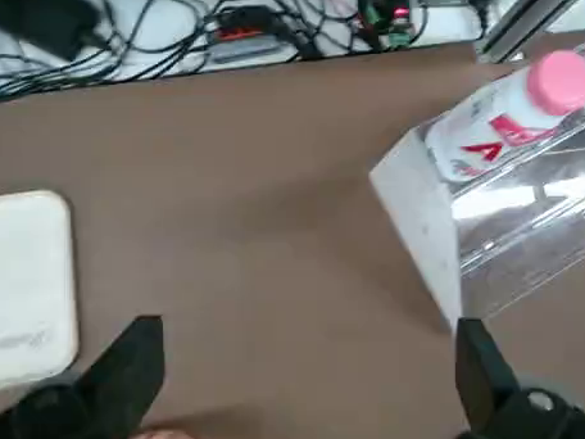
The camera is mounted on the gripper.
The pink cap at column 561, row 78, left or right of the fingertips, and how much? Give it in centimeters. 14.4 centimeters right.
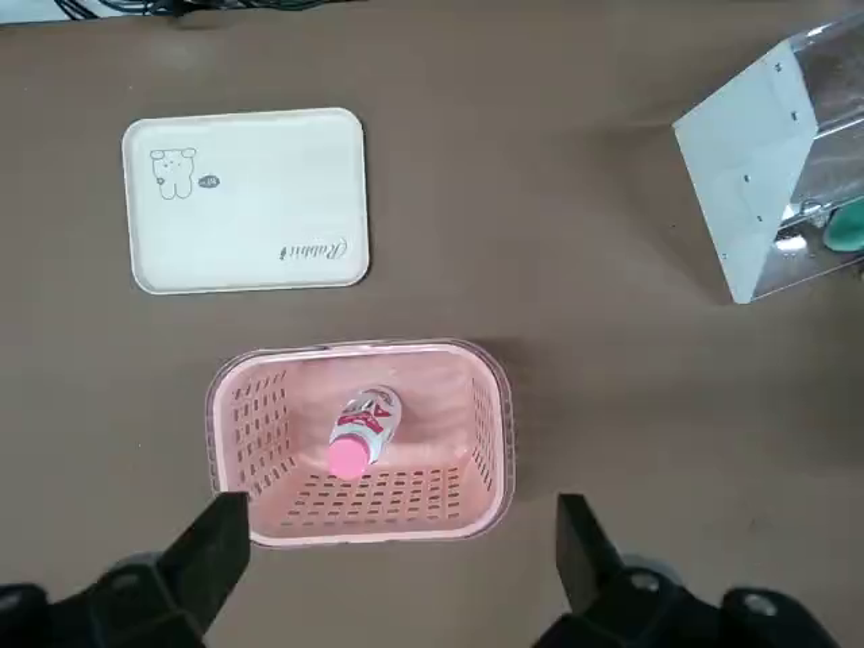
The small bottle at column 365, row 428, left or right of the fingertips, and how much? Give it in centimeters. 6.4 centimeters left.
